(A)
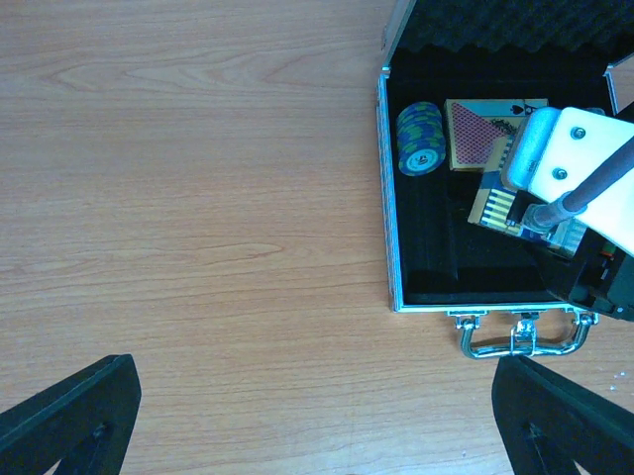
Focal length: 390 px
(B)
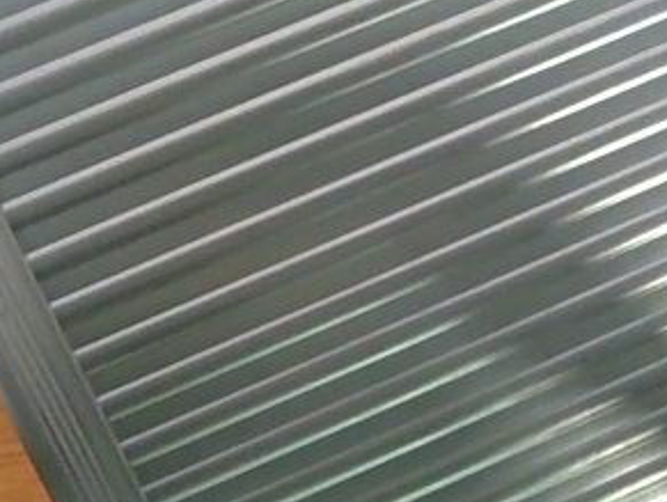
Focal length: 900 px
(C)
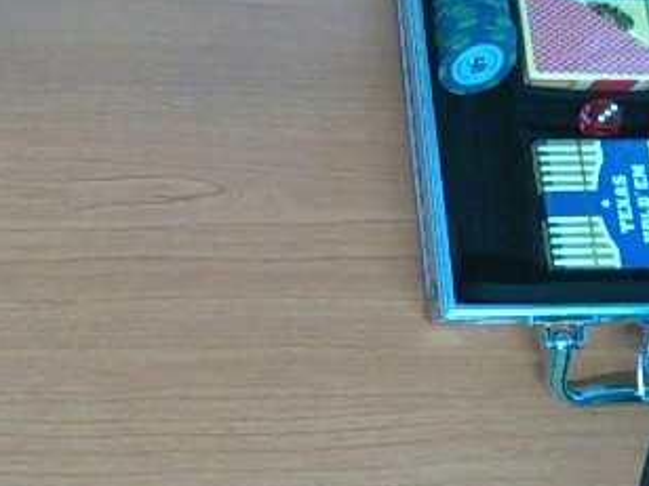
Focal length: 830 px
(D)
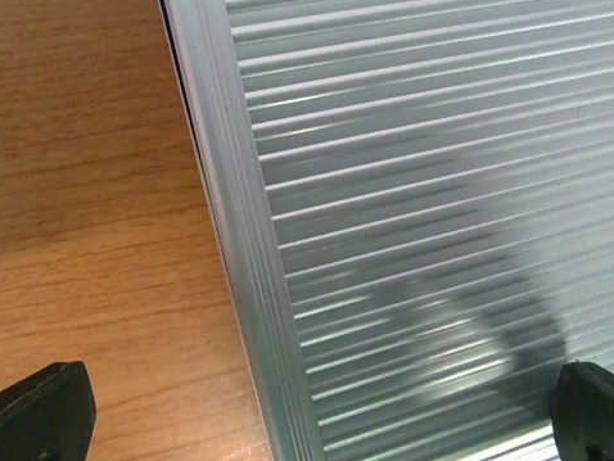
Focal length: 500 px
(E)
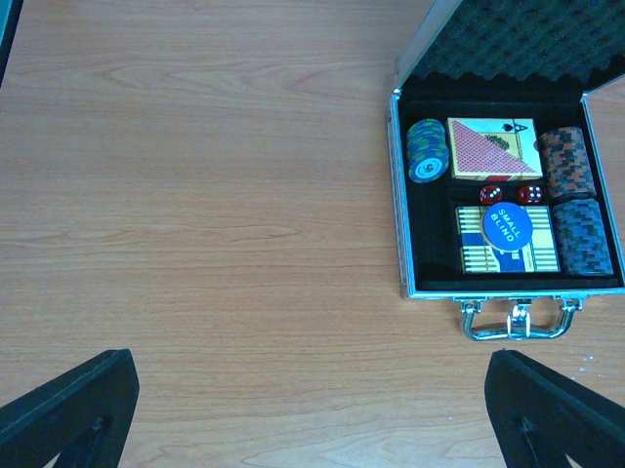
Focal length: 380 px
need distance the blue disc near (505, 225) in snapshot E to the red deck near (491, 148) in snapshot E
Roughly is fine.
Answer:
Around 3 inches, point to point.
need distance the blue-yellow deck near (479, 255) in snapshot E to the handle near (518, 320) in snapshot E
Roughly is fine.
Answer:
It comes to 3 inches.
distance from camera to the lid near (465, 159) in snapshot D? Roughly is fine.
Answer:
Looks like 3 inches.
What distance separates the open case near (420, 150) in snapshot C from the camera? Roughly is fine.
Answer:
It's roughly 16 inches from the lens.
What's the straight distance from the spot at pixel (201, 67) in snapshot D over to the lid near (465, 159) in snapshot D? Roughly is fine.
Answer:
It's about 2 inches.
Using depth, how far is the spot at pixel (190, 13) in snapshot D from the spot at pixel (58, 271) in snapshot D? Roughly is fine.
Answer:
About 4 inches apart.
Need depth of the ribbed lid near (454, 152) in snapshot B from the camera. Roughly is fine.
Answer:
The ribbed lid near (454, 152) in snapshot B sits about 3 inches away.
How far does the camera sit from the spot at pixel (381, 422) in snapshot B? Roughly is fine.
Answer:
Depth: 3 inches.
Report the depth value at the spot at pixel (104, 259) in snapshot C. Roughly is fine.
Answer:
Close to 15 inches.
